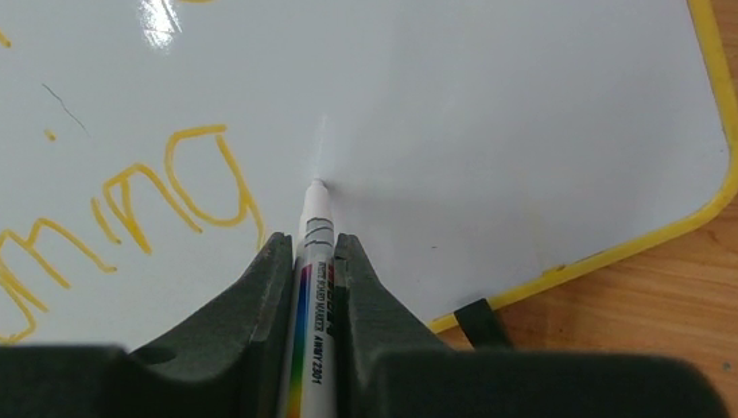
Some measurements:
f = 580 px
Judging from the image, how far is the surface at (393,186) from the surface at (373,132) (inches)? 0.8 inches
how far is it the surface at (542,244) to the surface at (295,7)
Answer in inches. 4.7 inches
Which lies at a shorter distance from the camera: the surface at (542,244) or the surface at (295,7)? the surface at (295,7)
